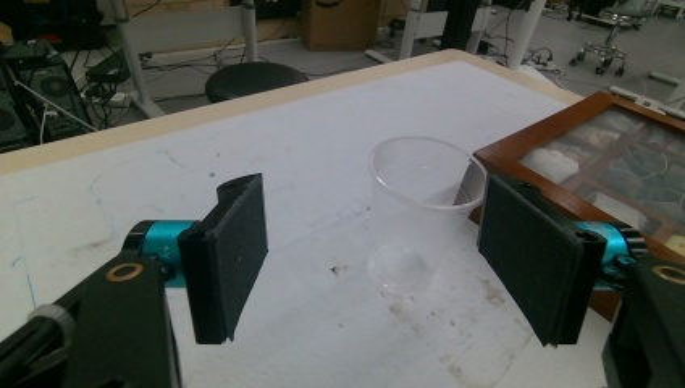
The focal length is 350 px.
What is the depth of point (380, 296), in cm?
24.5
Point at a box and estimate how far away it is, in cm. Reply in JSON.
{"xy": [338, 20], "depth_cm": 244.6}
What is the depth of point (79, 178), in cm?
31.1
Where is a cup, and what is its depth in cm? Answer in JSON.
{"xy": [428, 175], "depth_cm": 23.9}
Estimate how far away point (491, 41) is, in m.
2.940
